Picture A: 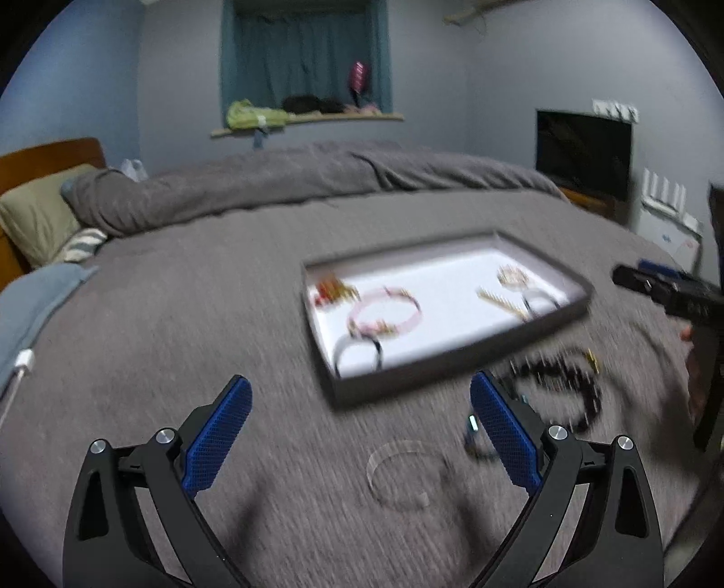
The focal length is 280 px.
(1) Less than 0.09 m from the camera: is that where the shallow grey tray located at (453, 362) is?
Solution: no
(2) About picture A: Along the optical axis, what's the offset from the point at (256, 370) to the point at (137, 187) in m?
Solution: 0.509
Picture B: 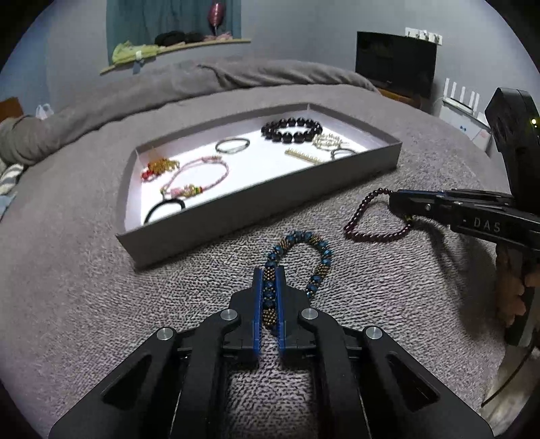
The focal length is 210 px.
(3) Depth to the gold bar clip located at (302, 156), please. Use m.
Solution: 0.234
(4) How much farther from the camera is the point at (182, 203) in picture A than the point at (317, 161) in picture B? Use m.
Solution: 0.450
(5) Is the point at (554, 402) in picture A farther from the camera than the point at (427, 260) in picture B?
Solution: yes
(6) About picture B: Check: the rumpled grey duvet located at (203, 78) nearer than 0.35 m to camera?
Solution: no
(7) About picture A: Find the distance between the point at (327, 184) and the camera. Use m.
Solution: 0.734
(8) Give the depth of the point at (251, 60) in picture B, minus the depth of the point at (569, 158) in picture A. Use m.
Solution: -0.501
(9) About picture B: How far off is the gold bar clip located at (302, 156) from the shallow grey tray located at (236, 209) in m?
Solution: 0.132
